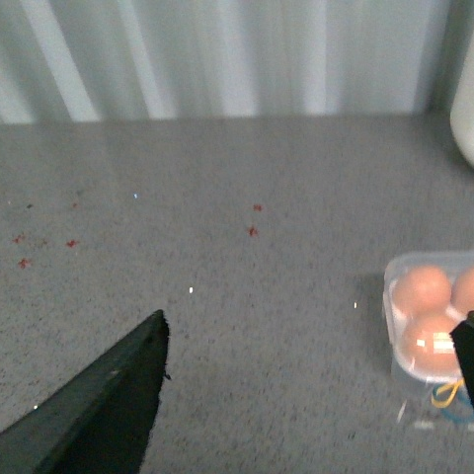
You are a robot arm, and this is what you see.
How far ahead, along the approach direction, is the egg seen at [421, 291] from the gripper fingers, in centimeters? Around 15.2 centimeters to go.
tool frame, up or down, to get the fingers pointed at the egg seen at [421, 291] It's down in the gripper's frame.
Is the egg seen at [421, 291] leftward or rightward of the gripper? Right.
